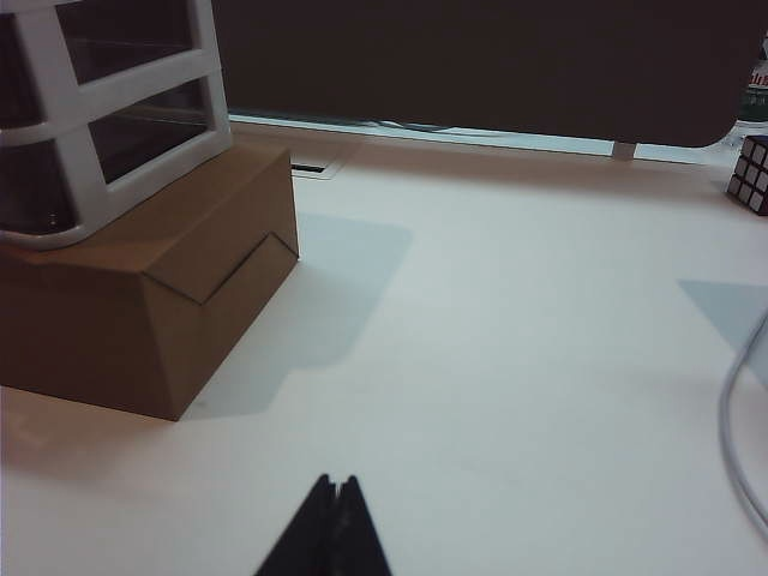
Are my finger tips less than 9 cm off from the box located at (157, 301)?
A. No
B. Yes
A
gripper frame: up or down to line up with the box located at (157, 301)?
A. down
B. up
A
